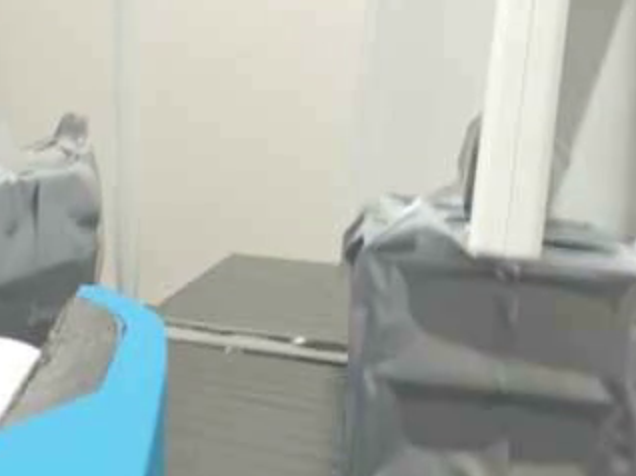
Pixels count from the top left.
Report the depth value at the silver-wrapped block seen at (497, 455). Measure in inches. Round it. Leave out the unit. 11
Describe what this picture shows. A blurry view of items wrapped in shiny grey material beside a dark grey striped surface, with a pale wall behind, a white post at the upper right and a bright blue edge at the lower left.
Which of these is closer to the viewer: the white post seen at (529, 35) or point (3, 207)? white post seen at (529, 35)
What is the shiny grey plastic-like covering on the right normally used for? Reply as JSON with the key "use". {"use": "wrapping or covering things to protect them"}
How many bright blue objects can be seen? Just one
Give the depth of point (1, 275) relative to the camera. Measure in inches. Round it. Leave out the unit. 13
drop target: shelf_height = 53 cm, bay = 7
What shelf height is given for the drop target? The shelf height given is 53 cm.
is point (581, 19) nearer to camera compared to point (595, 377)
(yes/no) no
